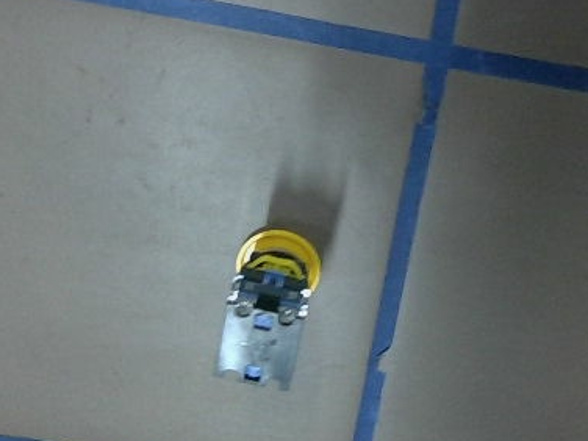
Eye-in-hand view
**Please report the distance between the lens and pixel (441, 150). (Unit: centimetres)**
Approx. 31.9 cm

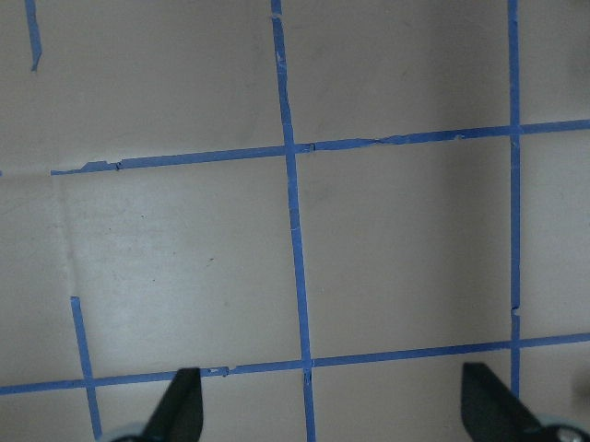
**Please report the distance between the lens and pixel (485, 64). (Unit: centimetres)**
Approx. 44.1 cm

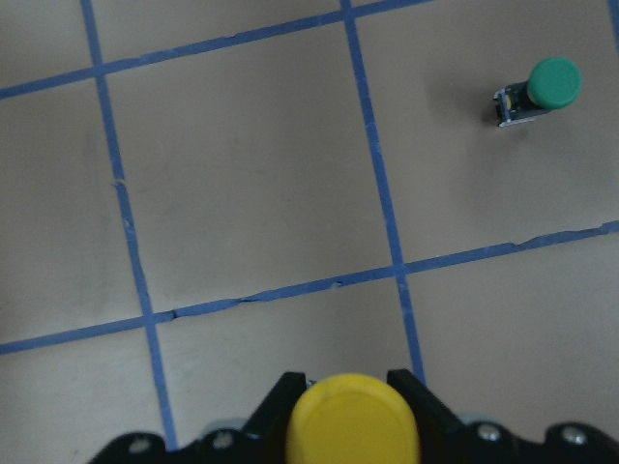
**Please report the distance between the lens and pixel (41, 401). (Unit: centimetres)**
Approx. 43.2 cm

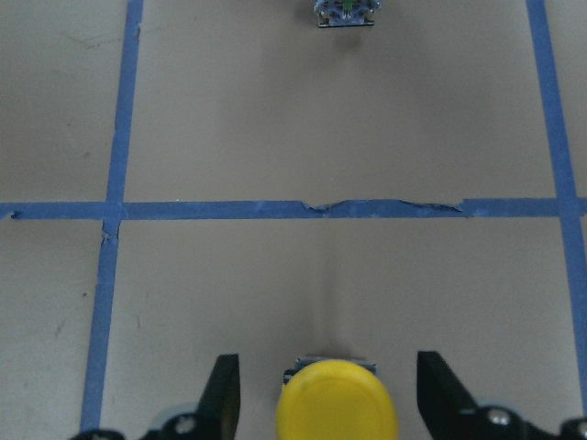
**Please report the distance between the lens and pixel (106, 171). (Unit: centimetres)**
Approx. 24.1 cm

